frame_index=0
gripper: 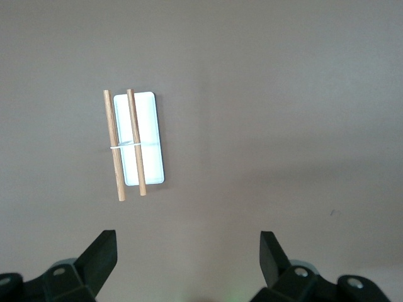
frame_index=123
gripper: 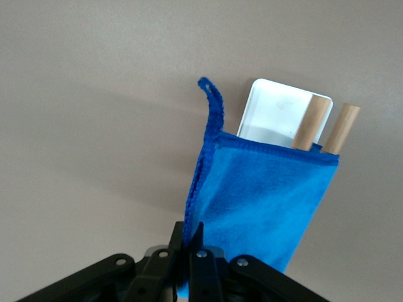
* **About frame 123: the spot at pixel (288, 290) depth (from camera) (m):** 0.092
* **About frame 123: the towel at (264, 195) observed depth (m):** 0.169
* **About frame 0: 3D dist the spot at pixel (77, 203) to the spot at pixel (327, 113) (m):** 0.709
